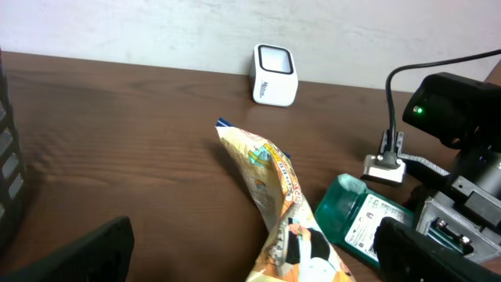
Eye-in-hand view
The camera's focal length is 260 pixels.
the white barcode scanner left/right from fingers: right 0.042 m
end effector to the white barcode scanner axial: 0.426 m
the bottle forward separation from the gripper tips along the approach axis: 0.139 m
